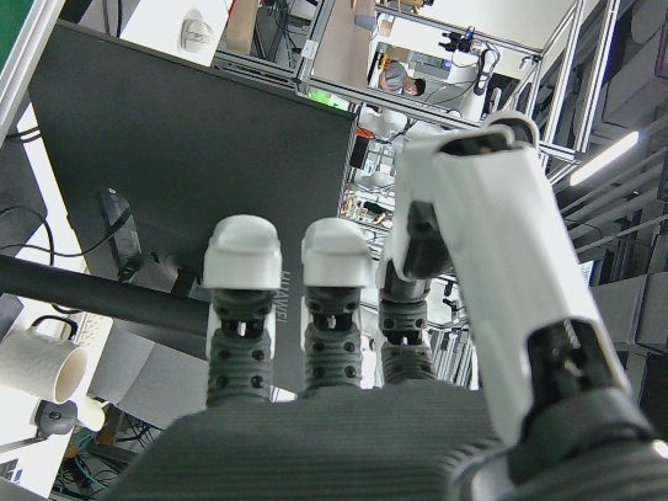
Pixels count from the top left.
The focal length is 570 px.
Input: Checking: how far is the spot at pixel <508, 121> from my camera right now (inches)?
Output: The spot at pixel <508, 121> sits about 5.9 in away.
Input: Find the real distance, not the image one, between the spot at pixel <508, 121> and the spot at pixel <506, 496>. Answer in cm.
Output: About 10.1 cm, straight-line.
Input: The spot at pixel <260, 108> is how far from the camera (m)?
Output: Estimated at 0.481 m.
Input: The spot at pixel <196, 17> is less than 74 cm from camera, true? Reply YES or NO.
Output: NO
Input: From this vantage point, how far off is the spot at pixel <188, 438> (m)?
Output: The camera is 0.113 m from the spot at pixel <188, 438>.
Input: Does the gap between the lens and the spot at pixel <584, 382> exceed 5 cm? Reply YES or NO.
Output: YES
